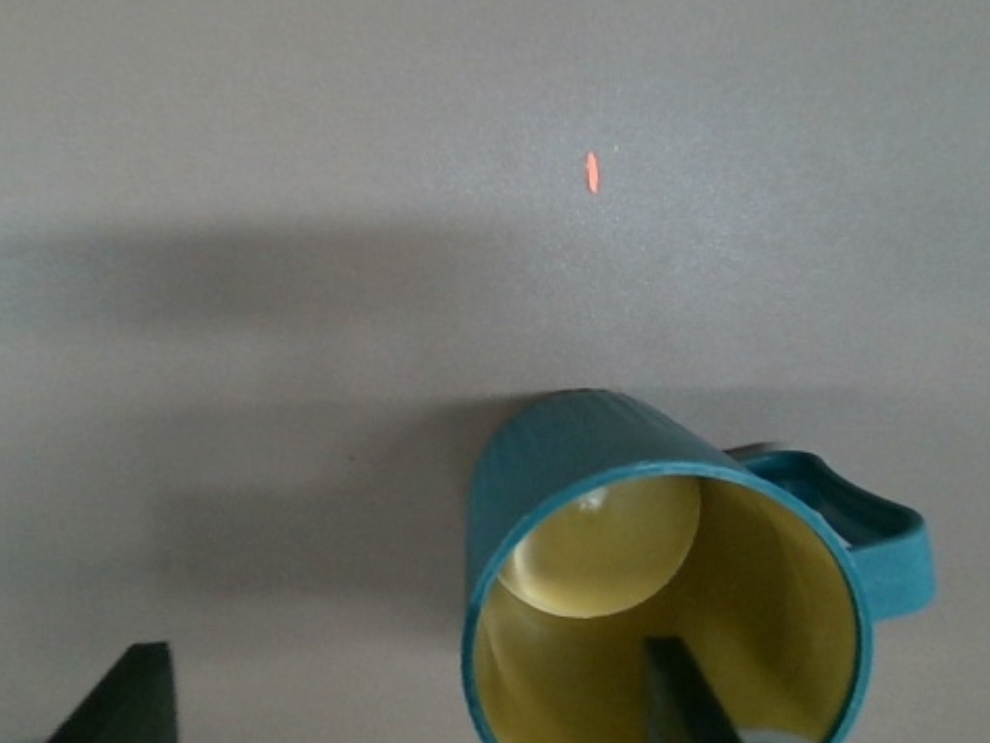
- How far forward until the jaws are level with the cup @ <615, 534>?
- 8.6 centimeters or so.
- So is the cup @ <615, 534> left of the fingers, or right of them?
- Right, no doubt.
